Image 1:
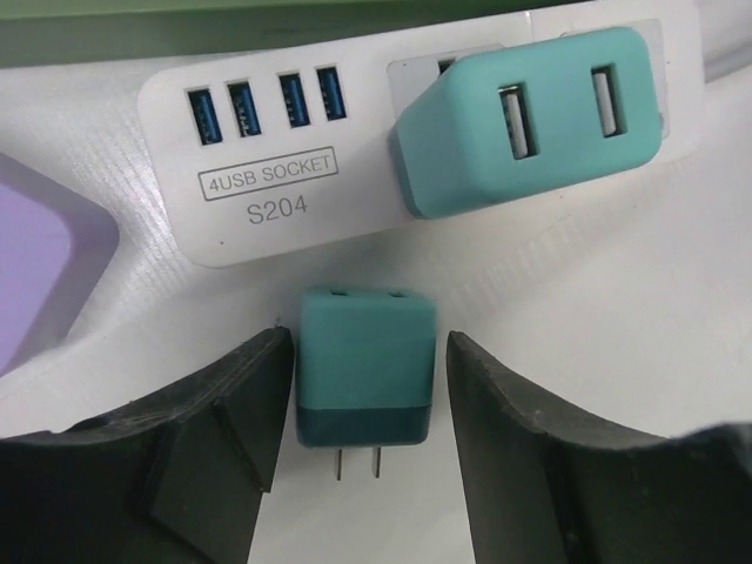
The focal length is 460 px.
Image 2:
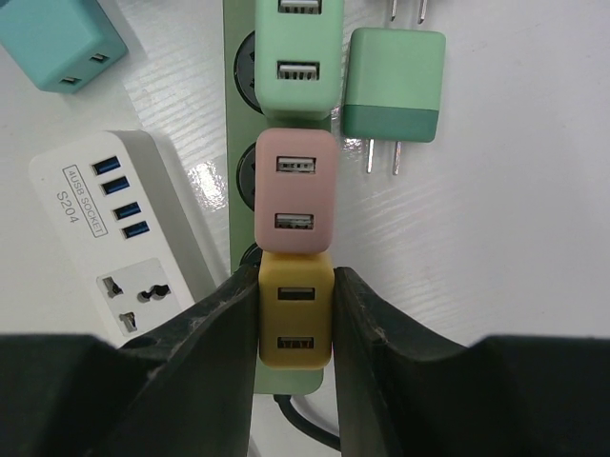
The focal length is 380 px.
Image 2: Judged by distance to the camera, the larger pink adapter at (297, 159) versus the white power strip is closer.
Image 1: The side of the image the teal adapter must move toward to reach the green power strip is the left.
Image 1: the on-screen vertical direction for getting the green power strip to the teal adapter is down
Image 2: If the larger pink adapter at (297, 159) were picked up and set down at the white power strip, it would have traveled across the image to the left.
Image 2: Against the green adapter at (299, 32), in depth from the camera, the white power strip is farther.
